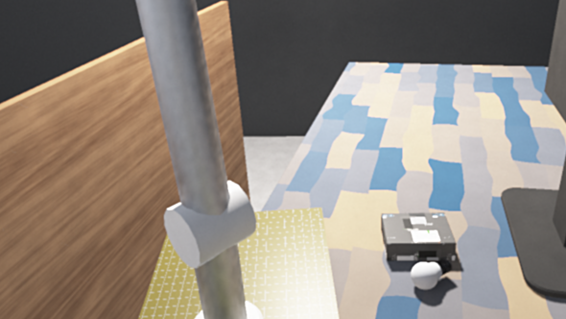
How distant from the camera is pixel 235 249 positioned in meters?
0.440

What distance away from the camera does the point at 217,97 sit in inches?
54.34

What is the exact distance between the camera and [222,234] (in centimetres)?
41.1

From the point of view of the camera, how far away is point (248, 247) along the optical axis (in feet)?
2.138

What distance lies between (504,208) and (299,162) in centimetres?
33.6

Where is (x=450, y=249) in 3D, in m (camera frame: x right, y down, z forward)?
(0.205, 0.110, 0.595)

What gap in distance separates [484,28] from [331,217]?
7.463 ft

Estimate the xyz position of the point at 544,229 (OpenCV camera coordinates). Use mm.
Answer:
(339, 90, 628)

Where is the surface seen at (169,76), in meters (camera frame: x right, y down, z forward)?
(-0.084, -0.062, 0.356)

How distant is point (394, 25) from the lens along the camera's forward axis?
8.607ft

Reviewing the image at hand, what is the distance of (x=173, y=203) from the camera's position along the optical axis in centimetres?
119.4

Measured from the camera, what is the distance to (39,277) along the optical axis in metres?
0.802

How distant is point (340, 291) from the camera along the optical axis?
1.873ft

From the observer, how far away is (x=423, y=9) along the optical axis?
256.3 cm
